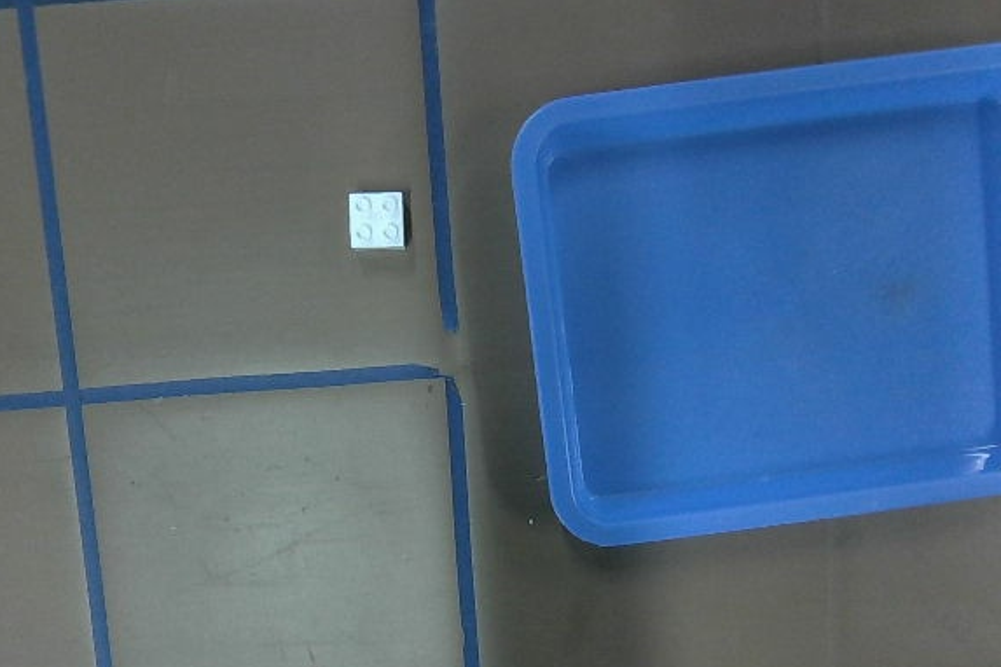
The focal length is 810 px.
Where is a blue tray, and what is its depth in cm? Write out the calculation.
Pixel: (762, 252)
Endpoints: (752, 75), (805, 519)
Size in the image = √((805 - 752)² + (519 - 75)²) = 447 px
Physical size ≈ 26.4 cm
Distance from the camera = focal length · physical size / size in the image = 810 · 26.4 / 447 = 47.8 cm
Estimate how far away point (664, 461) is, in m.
0.521
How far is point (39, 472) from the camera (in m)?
0.518
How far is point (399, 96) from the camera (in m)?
0.493
